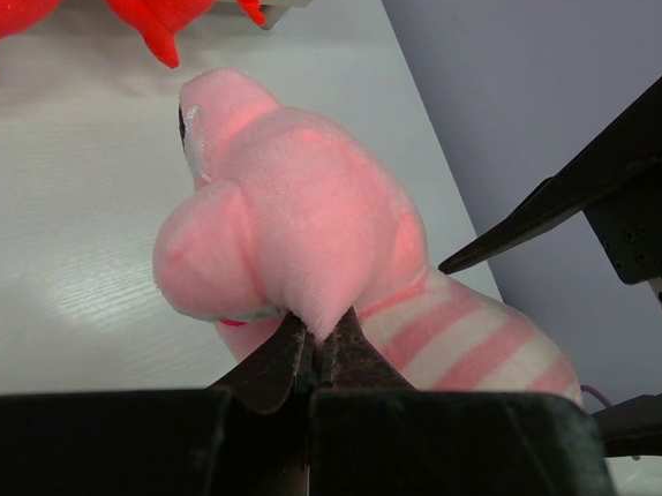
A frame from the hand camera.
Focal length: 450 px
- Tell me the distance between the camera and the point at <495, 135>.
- From the lens, the point at <495, 135> is about 665 mm away.
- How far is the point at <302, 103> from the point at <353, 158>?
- The Euclidean distance from the point at <302, 103> to the point at <353, 158> measures 383 mm.
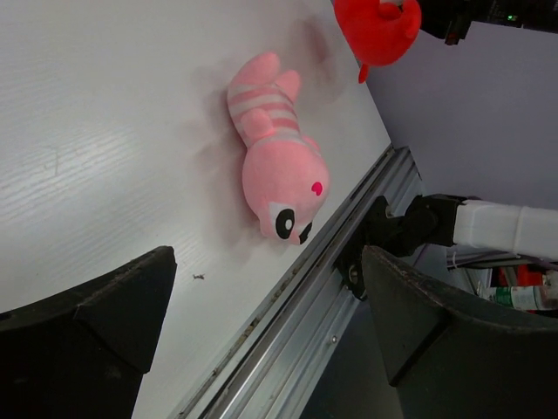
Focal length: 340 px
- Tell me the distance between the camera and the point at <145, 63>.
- From the lens, the point at <145, 63> is about 318 mm away.
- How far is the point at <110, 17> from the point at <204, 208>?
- The Euclidean distance from the point at <110, 17> to the point at <204, 208> measures 190 mm.
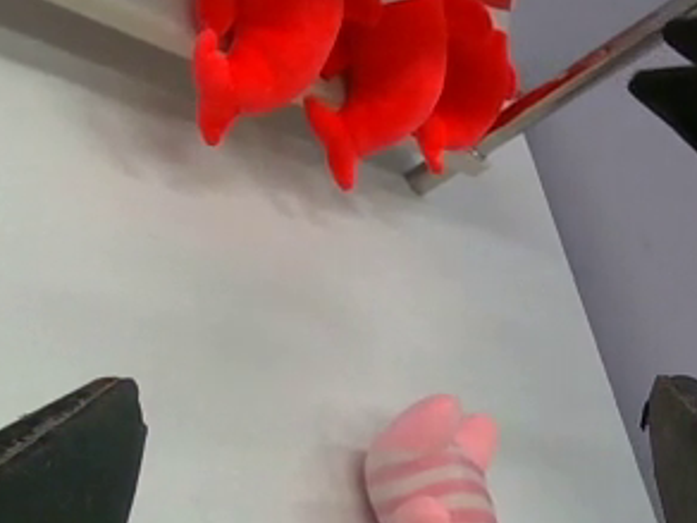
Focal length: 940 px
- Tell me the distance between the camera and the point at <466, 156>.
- From the lens, the point at <466, 156> is about 752 mm away.
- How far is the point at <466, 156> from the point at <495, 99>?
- The Euclidean distance from the point at <466, 156> to the point at <495, 99> measures 57 mm.
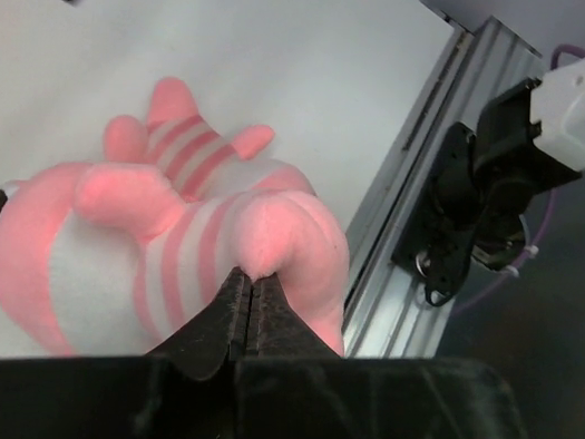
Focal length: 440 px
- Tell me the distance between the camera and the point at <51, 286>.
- From the lens, the point at <51, 286> is about 173 mm away.
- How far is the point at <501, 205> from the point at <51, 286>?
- The Euclidean distance from the point at <501, 205> to the point at <51, 286> measures 341 mm.
